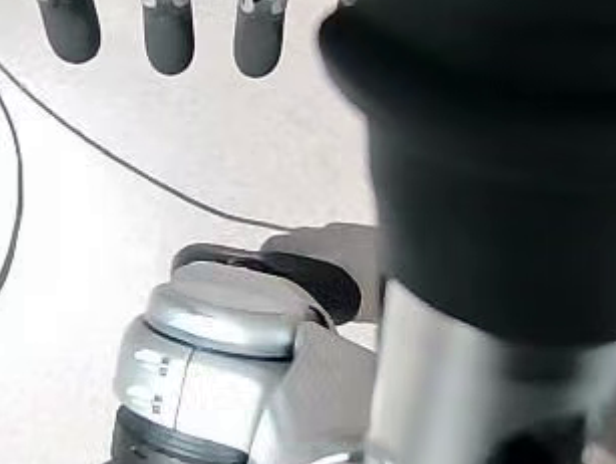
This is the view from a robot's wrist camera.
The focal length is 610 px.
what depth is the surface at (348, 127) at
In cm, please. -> 68.5 centimetres
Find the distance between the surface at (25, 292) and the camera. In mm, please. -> 593 millimetres
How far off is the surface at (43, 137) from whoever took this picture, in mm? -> 594 millimetres
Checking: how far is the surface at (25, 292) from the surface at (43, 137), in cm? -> 16.1 centimetres
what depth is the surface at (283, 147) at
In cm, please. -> 66.9 centimetres
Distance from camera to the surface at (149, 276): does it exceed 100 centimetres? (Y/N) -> N
